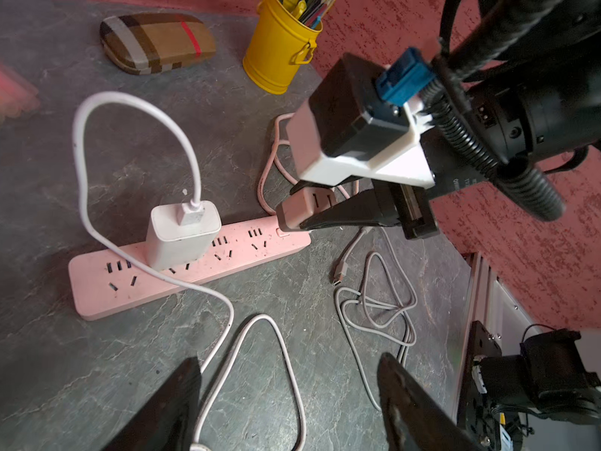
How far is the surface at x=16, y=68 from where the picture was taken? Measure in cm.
23.4

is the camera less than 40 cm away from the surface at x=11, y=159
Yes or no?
yes

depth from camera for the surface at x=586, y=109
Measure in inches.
5.4

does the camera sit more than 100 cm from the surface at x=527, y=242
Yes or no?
no

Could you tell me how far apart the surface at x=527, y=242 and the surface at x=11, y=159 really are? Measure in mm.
846

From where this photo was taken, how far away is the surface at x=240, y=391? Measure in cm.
22.8

